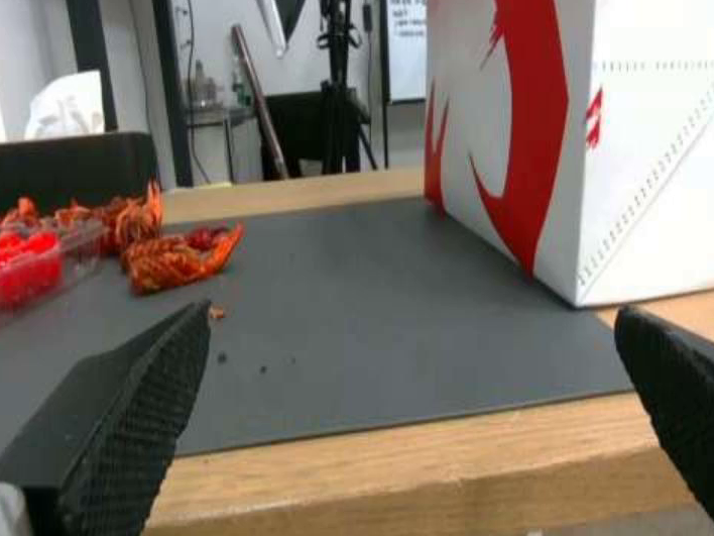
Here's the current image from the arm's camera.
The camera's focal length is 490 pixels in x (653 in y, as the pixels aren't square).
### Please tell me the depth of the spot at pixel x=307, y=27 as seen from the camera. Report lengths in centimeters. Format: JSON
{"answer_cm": 280.0}

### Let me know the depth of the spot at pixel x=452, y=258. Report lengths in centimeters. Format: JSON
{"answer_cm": 36.4}

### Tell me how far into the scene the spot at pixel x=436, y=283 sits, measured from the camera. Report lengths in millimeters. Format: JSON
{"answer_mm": 326}

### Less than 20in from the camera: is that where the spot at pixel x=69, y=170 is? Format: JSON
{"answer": false}

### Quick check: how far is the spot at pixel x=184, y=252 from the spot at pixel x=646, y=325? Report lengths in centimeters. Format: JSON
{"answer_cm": 33.5}

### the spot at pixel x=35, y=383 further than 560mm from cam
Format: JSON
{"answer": false}

